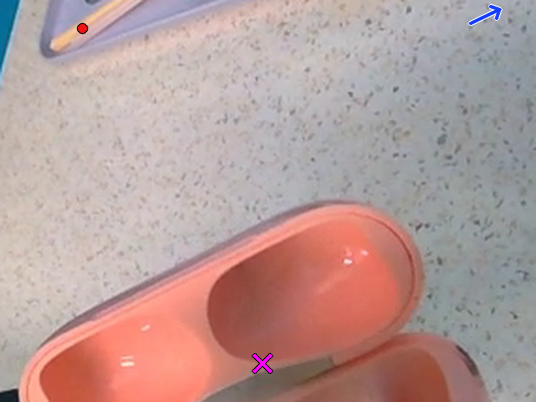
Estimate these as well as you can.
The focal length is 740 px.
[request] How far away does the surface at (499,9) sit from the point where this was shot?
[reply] It's about 33.1 cm away.
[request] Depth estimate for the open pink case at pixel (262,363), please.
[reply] Approximately 10.3 cm.
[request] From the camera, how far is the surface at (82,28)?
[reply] It's 56.3 cm away.
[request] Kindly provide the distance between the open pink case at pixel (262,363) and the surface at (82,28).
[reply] Somewhere around 50.6 cm.
